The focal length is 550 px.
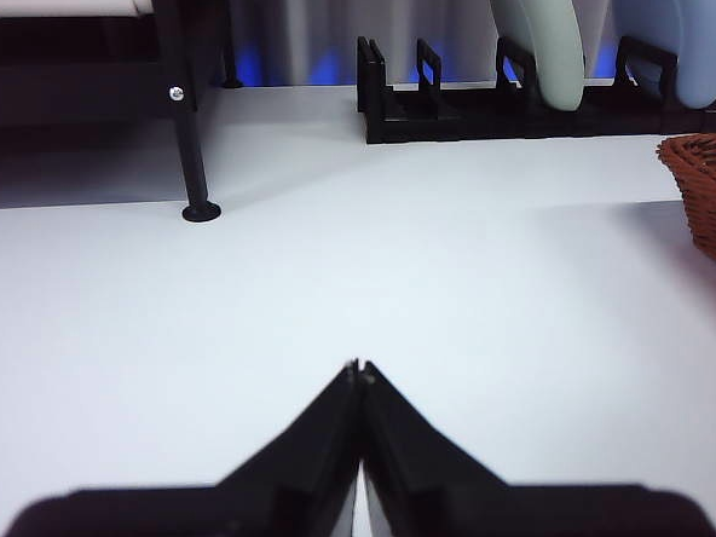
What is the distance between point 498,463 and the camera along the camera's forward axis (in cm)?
23.4

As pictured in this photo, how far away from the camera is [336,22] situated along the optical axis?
0.70 metres

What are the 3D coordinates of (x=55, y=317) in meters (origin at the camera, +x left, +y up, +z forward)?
(0.171, -0.028, 0.312)

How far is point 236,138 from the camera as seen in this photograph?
0.56m

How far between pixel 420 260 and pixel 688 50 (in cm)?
36.8

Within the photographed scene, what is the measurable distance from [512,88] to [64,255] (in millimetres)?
468

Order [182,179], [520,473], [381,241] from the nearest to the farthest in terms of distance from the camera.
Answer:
1. [520,473]
2. [381,241]
3. [182,179]

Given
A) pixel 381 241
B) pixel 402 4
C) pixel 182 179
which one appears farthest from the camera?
pixel 402 4

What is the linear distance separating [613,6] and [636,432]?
0.55 meters

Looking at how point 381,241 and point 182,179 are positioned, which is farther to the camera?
point 182,179

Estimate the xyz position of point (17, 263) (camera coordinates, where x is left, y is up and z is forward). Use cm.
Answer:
(22.0, 0.4, 35.8)

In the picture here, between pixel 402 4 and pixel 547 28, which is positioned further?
pixel 402 4

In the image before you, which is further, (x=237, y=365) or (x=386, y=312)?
(x=386, y=312)

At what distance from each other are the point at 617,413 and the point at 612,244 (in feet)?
0.54

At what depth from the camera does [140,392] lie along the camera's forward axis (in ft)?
0.87

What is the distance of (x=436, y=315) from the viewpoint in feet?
1.04

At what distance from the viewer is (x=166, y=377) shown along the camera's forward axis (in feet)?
0.90

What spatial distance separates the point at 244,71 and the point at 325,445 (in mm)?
715

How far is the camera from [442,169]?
1.618ft

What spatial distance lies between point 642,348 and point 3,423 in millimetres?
316

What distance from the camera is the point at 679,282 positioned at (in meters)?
0.35

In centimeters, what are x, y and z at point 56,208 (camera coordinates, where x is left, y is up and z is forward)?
(22.9, 4.6, 42.1)

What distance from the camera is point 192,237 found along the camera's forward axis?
1.273 ft
